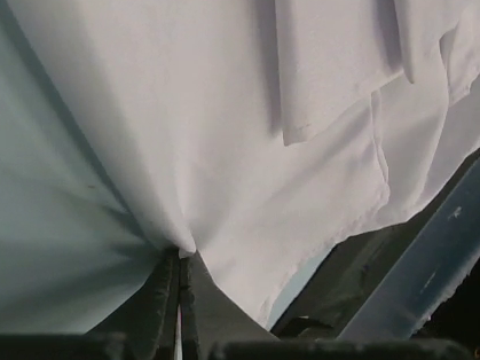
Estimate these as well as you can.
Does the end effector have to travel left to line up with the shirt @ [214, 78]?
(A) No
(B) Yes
(A)
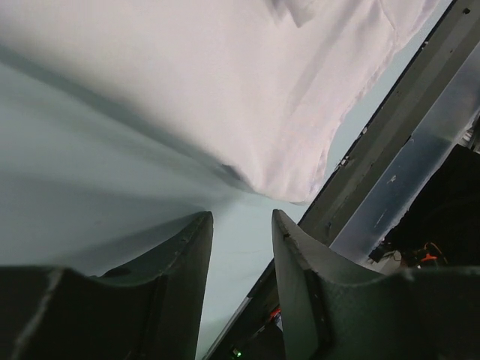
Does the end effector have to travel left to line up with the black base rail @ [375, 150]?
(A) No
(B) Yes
(A)
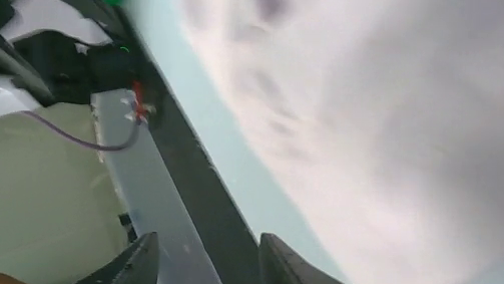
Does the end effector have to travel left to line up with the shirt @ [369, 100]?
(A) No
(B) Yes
(A)
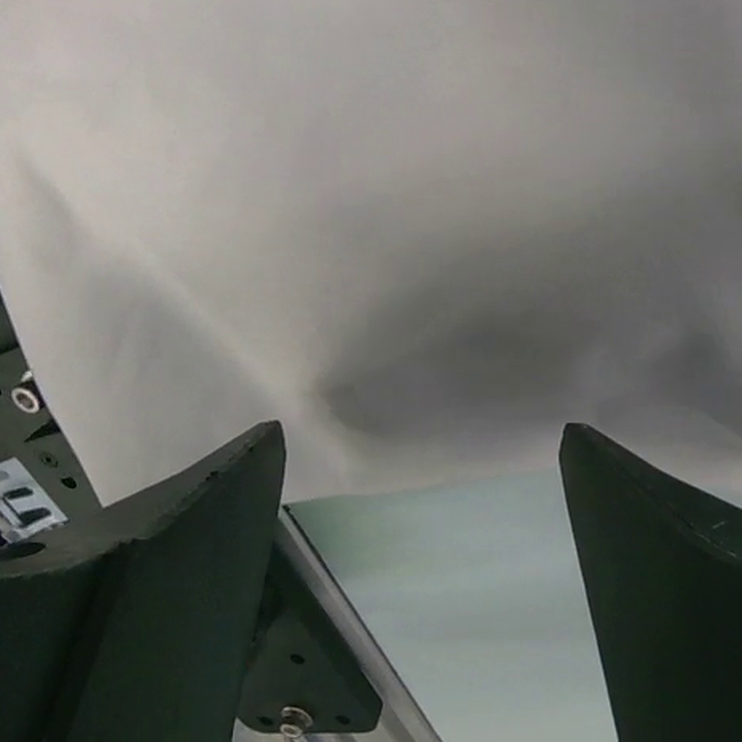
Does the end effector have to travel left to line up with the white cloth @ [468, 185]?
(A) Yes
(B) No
(B)
